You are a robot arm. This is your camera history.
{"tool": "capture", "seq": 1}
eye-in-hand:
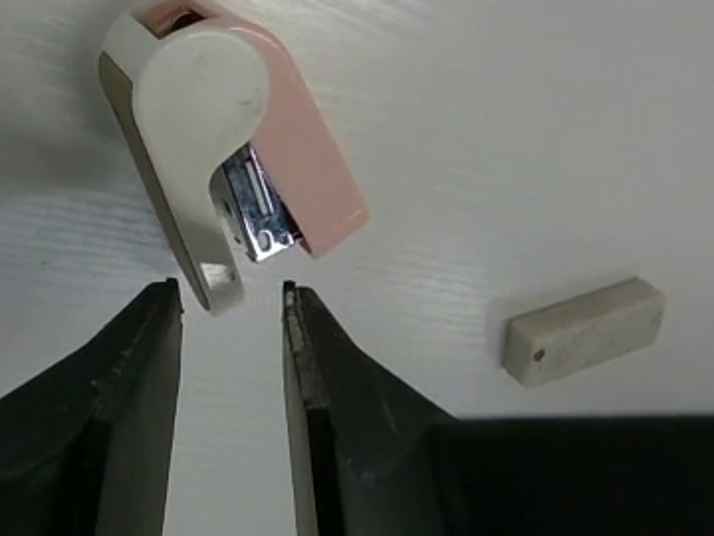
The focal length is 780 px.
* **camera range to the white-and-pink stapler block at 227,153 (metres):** 0.139
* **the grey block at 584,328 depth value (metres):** 0.254
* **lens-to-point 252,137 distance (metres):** 0.148
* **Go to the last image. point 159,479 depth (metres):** 0.125
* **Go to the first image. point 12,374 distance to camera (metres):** 0.173
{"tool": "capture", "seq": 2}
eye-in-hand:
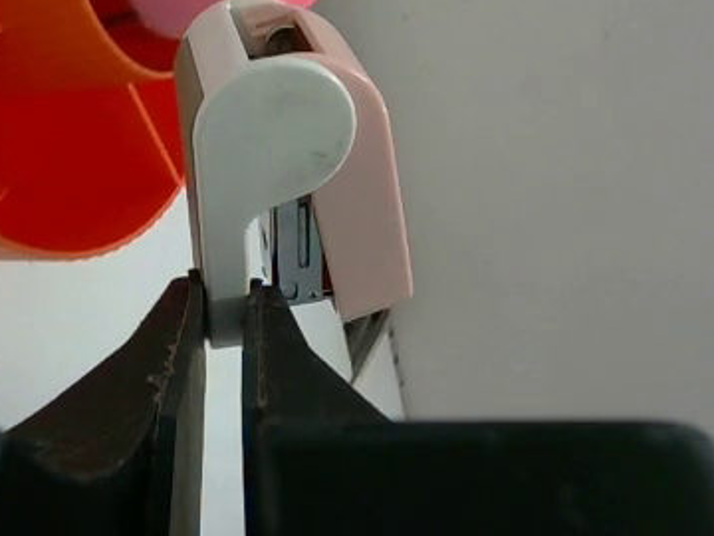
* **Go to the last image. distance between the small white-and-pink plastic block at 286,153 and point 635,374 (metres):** 0.595
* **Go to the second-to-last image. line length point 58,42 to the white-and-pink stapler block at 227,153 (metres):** 0.042
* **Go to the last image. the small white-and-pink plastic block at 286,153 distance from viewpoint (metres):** 0.121
